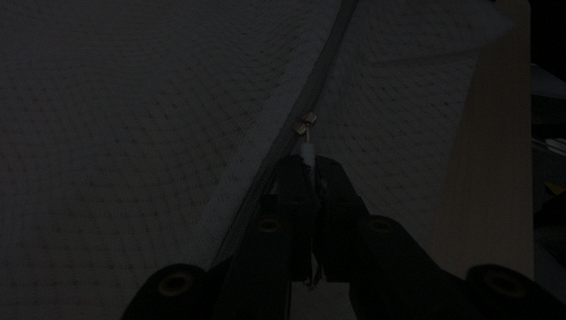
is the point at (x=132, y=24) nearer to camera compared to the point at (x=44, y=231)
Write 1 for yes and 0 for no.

0

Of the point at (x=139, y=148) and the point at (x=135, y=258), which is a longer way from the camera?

point at (x=139, y=148)

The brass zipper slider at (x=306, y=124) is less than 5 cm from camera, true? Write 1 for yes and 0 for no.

0

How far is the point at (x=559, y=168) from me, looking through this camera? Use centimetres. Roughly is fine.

99

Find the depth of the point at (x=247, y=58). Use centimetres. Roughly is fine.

18

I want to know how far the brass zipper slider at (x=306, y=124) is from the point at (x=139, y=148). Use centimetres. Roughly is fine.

8

